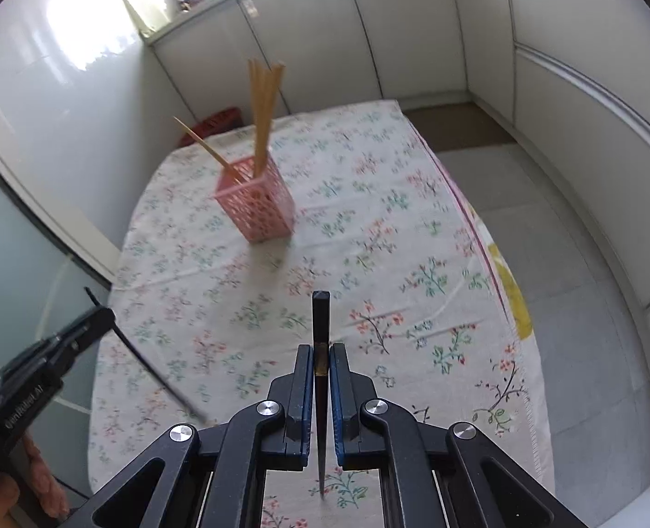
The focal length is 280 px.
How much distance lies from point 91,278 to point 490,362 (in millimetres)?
632

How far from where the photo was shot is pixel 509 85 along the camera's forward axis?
0.658 meters

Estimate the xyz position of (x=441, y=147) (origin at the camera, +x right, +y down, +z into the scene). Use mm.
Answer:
(417, -421, 900)

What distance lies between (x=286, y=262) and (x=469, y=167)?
756 millimetres

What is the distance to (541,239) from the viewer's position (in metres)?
0.585

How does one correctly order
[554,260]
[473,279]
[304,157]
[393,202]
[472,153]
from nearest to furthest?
[473,279], [393,202], [304,157], [554,260], [472,153]

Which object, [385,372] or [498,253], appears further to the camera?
[498,253]

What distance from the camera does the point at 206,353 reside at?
309mm

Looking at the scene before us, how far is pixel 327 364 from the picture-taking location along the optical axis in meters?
0.111

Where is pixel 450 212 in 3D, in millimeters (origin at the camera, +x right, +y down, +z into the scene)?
(153, -64, 319)

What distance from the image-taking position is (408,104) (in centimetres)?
108.4

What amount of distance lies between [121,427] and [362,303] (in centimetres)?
37.2

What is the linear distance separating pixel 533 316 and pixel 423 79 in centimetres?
102.1

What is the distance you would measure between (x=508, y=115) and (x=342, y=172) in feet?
2.661

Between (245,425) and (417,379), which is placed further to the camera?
(417,379)

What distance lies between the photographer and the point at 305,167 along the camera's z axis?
47.1 centimetres

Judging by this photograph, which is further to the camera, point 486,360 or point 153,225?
point 153,225

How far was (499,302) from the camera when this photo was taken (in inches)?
9.25

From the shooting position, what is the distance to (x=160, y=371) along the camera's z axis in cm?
31.1

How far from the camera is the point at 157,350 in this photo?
33.5 centimetres

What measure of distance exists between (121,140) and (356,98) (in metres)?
0.914

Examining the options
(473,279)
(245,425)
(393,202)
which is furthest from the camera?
(393,202)

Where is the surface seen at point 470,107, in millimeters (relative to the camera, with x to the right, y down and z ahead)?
(658, -725, 1028)
